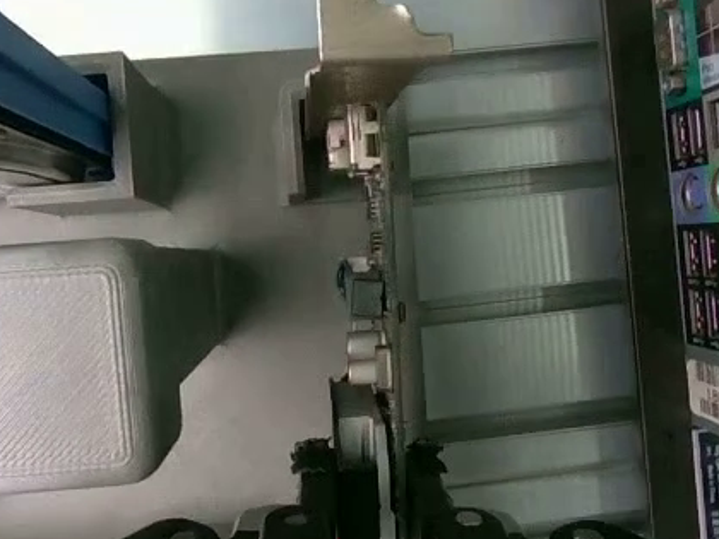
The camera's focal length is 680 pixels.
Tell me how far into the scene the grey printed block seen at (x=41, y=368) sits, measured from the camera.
About 73 mm.
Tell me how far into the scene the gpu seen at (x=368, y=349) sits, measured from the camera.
About 152 mm.
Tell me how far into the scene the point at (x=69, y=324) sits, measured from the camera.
About 73 mm.
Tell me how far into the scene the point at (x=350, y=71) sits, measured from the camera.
About 105 mm.
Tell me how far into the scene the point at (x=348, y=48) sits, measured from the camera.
About 97 mm.
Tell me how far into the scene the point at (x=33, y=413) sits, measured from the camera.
About 73 mm.
